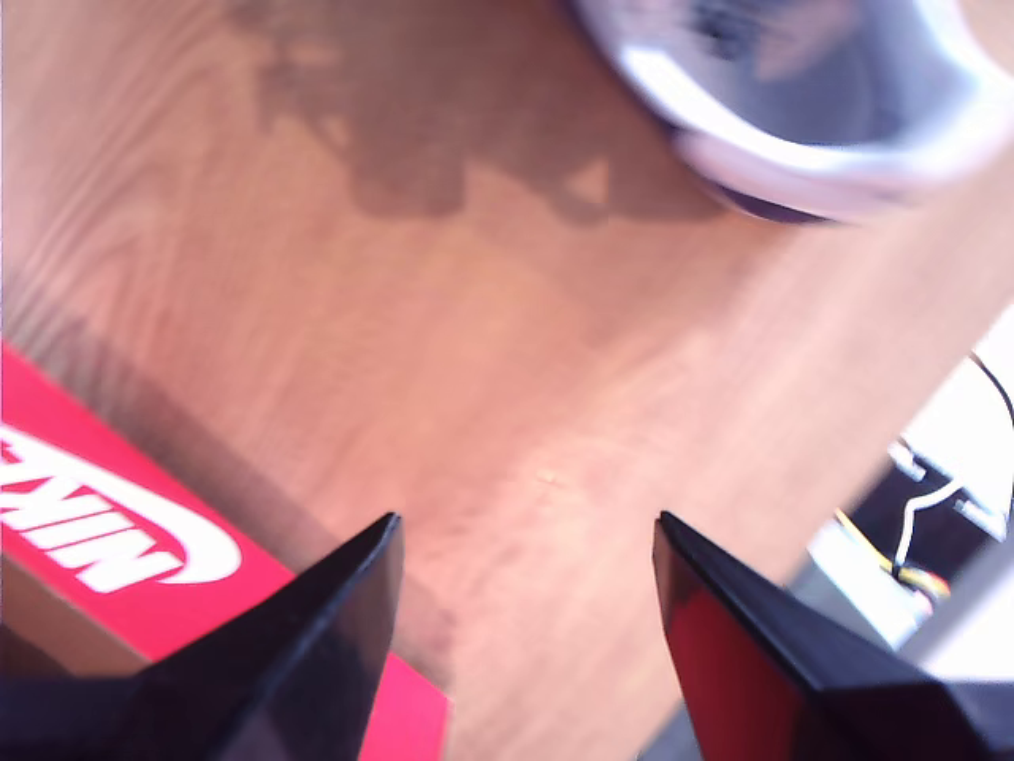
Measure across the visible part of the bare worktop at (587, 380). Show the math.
Actual size ≈ 33.9 cm
Endpoints: (65, 380), (940, 380)
Size in pixels = 940 − 65 = 875 px
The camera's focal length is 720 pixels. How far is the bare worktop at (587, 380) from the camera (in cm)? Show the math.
Depth = focal length × actual size ÷ size in pixels = 720 × 33.9 ÷ 875 = 27.9 cm
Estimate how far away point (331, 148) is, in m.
0.27
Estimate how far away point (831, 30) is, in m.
0.23
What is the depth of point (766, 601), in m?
0.10
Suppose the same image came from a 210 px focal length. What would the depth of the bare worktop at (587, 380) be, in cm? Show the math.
Depth = focal length × actual size ÷ size in pixels = 210 × 33.9 ÷ 875 = 8.1 cm
